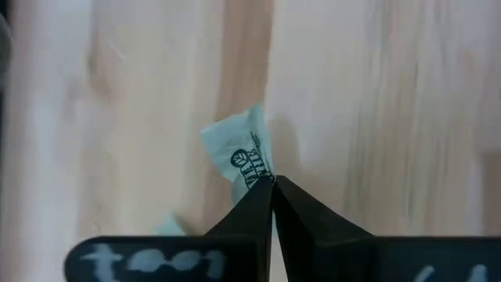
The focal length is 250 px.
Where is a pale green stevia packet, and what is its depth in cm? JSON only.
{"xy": [236, 138], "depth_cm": 12.9}
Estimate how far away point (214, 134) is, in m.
0.133
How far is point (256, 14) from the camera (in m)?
0.132
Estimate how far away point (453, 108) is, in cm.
10.2
